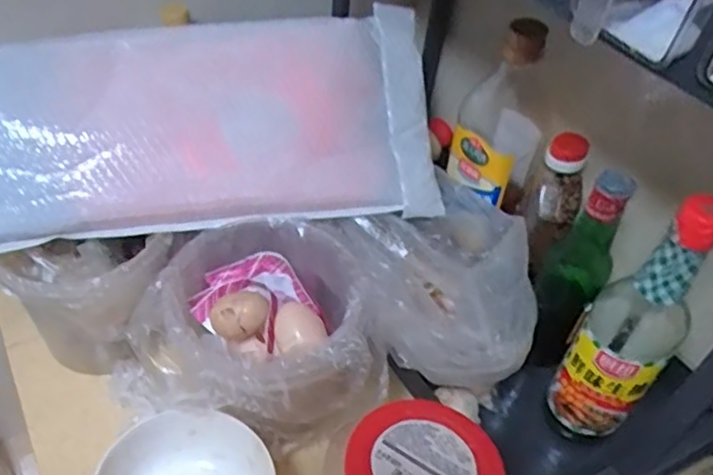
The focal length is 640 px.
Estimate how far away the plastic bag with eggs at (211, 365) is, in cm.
58.2
